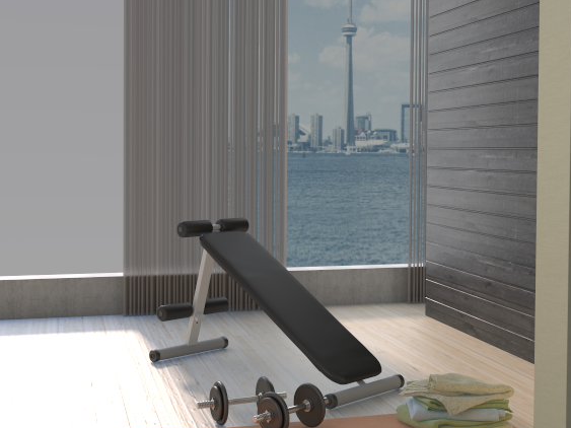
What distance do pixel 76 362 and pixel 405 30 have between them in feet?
104

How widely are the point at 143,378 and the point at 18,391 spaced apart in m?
0.57

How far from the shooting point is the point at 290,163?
36.6 meters

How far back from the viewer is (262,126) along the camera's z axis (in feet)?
20.6

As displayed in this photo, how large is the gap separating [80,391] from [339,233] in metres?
32.2

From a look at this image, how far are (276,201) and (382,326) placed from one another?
3.89ft

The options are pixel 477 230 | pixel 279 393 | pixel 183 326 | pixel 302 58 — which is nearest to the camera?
pixel 279 393

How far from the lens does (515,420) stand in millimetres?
3721

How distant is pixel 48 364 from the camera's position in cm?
476

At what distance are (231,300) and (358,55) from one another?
30.2m

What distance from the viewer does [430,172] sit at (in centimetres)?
600

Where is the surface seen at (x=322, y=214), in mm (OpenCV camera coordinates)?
(1485, 14, 36408)

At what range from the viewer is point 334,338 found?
423 centimetres

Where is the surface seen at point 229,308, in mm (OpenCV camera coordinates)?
(-381, 651, 6264)

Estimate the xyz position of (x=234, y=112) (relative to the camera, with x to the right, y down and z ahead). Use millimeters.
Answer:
(-346, -701, 6181)

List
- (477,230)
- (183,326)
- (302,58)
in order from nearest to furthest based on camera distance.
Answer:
(477,230), (183,326), (302,58)

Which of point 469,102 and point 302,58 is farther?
point 302,58

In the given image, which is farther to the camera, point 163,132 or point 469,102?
point 163,132

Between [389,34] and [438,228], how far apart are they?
30297 mm

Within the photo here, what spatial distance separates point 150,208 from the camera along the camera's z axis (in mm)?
6098

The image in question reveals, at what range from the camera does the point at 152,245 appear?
6.11m

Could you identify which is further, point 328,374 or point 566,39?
point 328,374

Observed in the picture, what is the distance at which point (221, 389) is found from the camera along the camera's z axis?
3.66 meters
